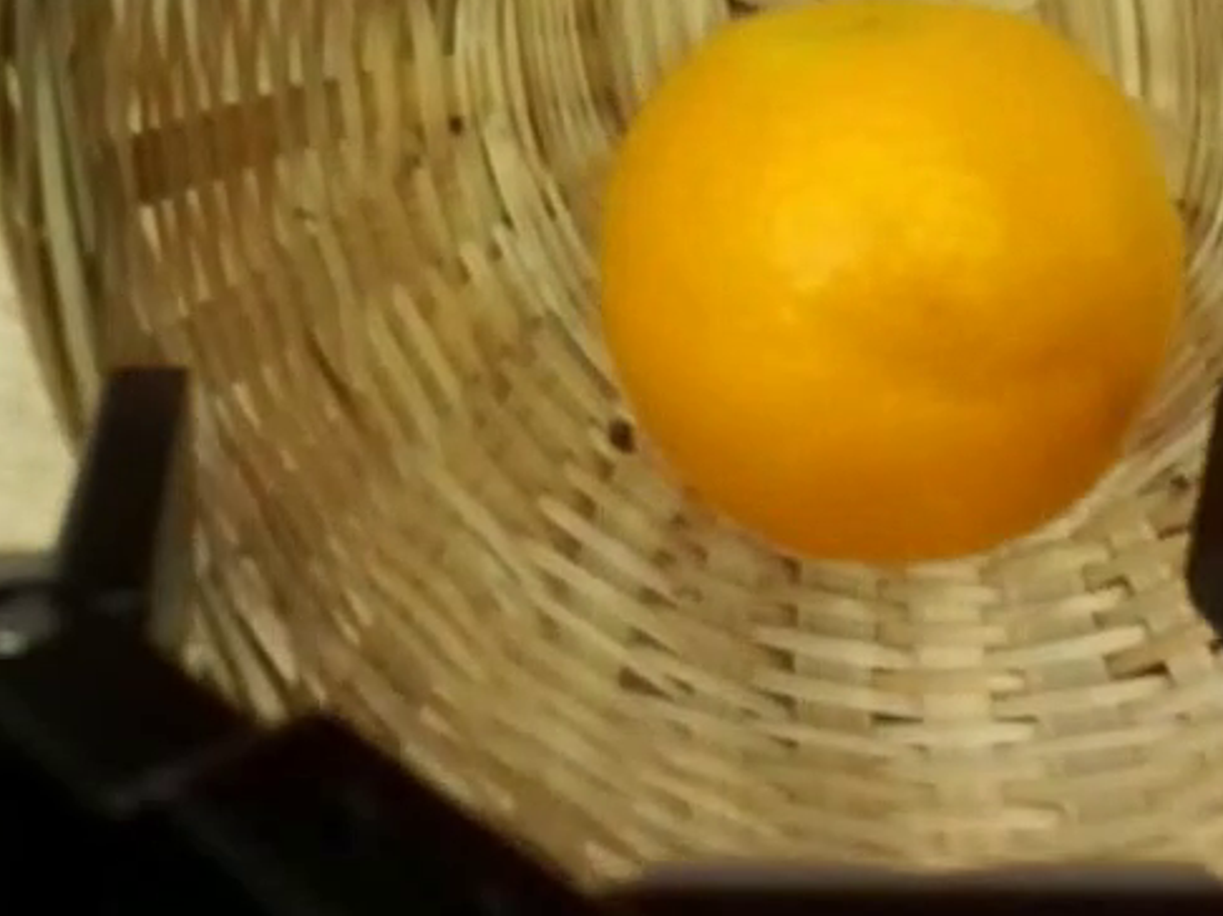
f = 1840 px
- Looking at the orange fruit at [892, 288], how wide is it?
A. 0.116 m
B. 0.054 m
- B
- distance camera the orange fruit at [892, 288]
A. 0.307 m
B. 0.084 m
C. 0.161 m
- C
